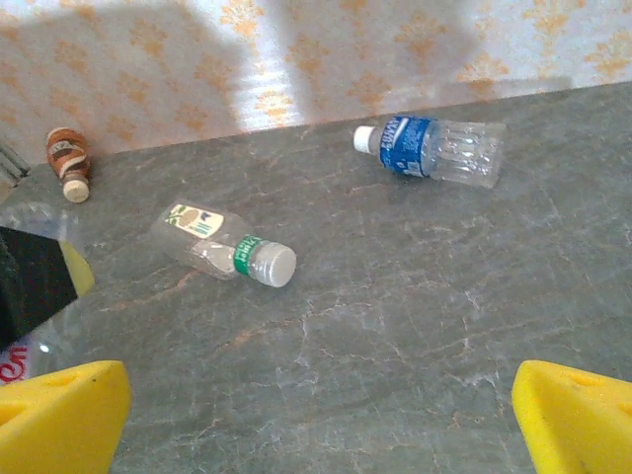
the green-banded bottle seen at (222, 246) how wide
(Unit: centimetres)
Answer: The green-banded bottle seen at (222, 246) measures 6.5 cm across.
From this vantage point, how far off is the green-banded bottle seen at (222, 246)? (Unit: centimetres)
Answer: The z-distance from the camera to the green-banded bottle seen at (222, 246) is 37.4 cm.
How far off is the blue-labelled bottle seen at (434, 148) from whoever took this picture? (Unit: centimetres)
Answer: The distance from the camera to the blue-labelled bottle seen at (434, 148) is 38.6 cm.
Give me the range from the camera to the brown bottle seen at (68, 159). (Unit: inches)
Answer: In this image, the depth of the brown bottle seen at (68, 159) is roughly 23.9 in.
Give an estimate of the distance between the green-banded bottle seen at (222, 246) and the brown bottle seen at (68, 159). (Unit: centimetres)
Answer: The brown bottle seen at (68, 159) lies at a distance from the green-banded bottle seen at (222, 246) of about 40.4 cm.
